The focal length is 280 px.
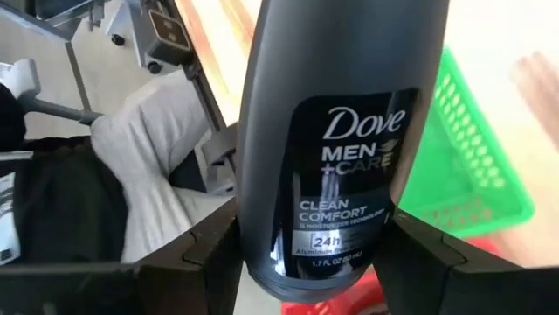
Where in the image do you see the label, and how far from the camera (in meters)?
(349, 176), 0.067 meters

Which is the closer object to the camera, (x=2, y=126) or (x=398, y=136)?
(x=398, y=136)

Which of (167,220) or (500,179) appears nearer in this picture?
(500,179)

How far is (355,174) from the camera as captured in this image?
67 mm

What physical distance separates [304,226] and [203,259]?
26 mm

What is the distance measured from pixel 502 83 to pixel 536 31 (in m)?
0.04

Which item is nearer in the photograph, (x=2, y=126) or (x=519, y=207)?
(x=519, y=207)

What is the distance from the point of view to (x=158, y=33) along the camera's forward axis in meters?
0.30

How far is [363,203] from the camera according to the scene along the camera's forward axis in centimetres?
7.2

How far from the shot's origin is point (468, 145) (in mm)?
186

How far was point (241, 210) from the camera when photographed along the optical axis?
0.265 ft

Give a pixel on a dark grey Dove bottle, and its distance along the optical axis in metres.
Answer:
(336, 131), 0.060 metres

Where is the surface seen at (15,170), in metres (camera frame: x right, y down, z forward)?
(-0.546, 0.023, 0.578)

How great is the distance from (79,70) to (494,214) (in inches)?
96.11

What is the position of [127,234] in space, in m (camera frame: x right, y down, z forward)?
(-0.363, 0.179, 0.667)

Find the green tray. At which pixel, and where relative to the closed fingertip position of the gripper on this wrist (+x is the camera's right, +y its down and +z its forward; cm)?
(472, 166), offset (12.1, -1.3, 8.4)

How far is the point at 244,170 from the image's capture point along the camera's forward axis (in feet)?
0.24

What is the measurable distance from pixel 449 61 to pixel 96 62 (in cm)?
222.1

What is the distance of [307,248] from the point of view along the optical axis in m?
0.08

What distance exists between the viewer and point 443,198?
0.710 ft
